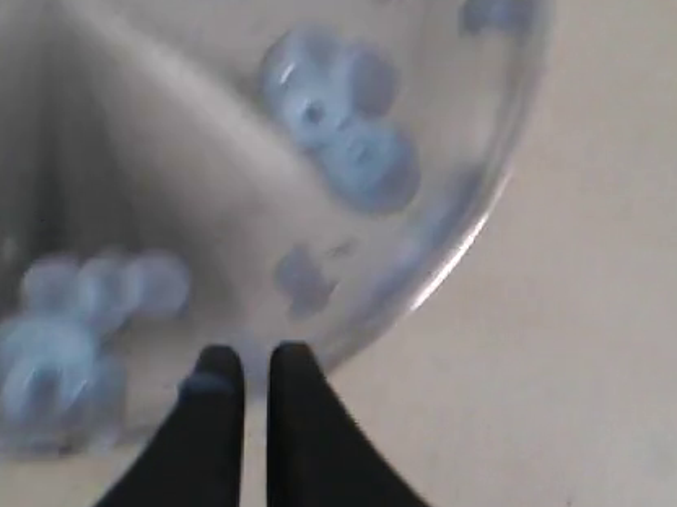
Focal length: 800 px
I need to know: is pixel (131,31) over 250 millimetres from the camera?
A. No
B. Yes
A
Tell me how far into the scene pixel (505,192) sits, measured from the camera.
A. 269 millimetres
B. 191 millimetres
B
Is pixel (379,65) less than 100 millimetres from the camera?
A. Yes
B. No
B
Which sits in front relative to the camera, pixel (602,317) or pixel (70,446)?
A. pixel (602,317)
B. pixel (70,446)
B
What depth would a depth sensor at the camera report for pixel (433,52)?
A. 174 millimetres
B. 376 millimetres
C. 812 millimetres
A
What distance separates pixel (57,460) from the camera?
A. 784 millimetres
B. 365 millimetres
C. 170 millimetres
C
